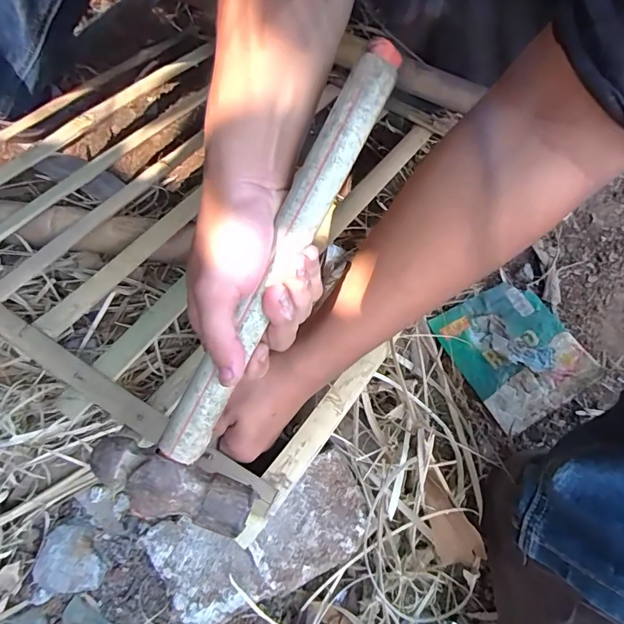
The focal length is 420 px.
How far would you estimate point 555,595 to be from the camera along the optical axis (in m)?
0.28

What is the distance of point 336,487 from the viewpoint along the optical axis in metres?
0.33

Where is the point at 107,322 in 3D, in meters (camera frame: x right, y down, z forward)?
(-0.200, 0.011, 0.416)

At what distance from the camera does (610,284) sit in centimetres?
46.9

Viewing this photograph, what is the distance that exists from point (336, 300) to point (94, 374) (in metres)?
0.21

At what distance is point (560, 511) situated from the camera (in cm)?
27.9

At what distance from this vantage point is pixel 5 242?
429mm

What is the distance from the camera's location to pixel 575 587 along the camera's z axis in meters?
0.27

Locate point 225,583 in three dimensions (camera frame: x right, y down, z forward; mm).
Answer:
(-63, 199, 310)

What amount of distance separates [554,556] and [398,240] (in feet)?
0.75

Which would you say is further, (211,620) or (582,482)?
(211,620)

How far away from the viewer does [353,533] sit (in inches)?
12.55

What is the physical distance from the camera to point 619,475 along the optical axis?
0.830ft

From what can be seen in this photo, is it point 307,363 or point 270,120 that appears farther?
point 307,363

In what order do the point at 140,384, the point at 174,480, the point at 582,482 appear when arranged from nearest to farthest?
the point at 174,480 → the point at 582,482 → the point at 140,384

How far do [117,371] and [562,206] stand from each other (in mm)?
340

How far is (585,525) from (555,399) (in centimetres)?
16.7

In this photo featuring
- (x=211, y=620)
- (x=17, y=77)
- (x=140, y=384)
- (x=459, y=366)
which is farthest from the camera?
(x=17, y=77)

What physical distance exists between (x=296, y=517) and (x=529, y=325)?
0.30 m

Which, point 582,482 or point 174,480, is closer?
point 174,480

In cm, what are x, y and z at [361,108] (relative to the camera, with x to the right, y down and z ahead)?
(2.7, -11.0, 22.8)

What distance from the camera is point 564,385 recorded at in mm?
418

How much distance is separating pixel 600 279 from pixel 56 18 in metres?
0.65
